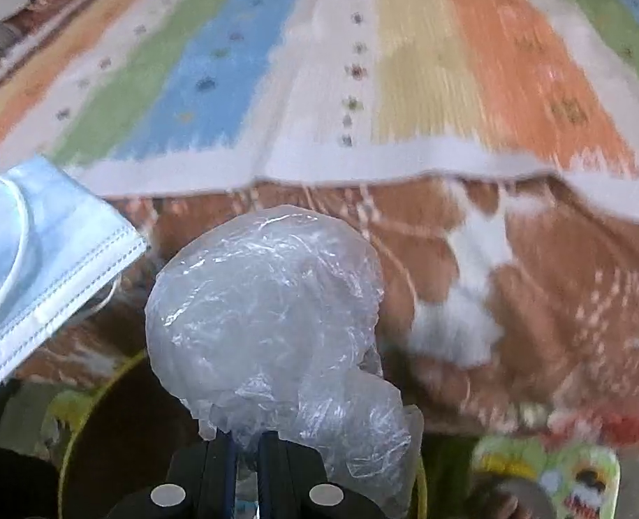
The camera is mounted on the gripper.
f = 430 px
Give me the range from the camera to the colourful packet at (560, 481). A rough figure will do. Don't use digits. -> Forty-one centimetres.
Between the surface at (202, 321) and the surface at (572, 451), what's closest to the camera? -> The surface at (202, 321).
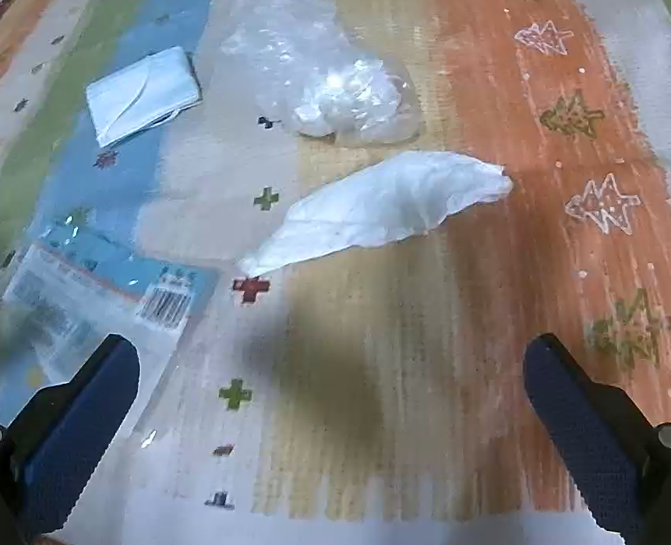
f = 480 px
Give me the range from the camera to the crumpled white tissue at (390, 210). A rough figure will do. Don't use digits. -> Twenty-three centimetres.
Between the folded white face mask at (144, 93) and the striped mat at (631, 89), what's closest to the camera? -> The striped mat.
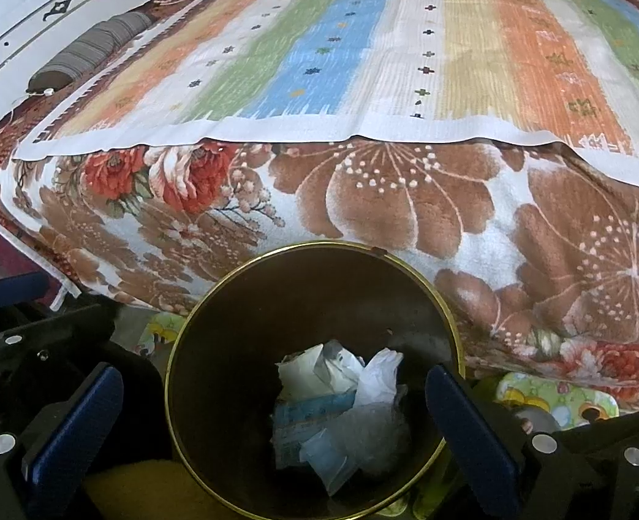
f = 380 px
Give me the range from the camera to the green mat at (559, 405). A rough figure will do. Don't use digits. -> Forty-three centimetres.
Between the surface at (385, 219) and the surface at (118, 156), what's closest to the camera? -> The surface at (385, 219).
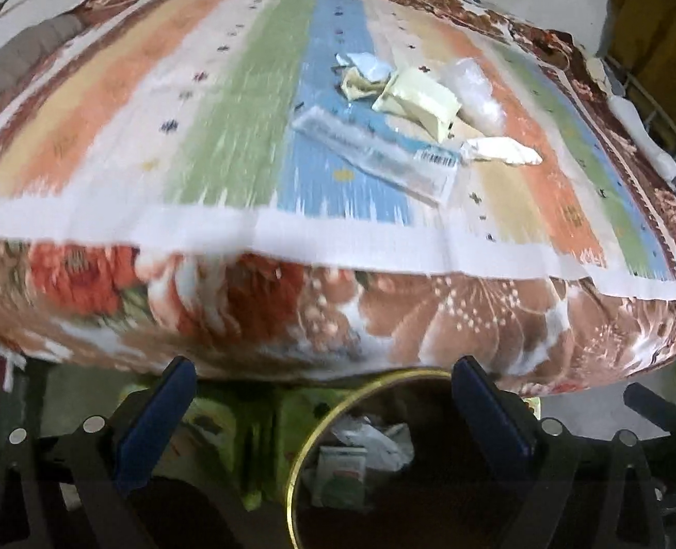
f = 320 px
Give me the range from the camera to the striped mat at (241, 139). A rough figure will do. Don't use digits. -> Twenty-nine centimetres.
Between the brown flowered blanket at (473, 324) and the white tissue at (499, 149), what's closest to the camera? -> The brown flowered blanket.
